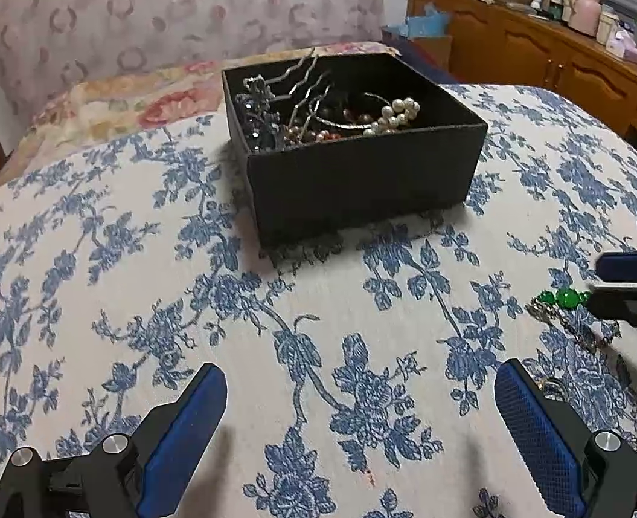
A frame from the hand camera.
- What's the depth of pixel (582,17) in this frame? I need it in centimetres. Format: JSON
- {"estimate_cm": 103.0}
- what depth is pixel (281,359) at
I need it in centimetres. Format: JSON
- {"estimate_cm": 15.2}
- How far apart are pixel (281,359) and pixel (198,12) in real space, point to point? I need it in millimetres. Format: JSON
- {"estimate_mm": 2008}
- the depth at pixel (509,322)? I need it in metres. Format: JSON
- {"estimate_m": 0.160}
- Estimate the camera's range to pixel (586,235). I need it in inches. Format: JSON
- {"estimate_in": 7.8}
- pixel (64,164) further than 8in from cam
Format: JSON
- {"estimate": true}
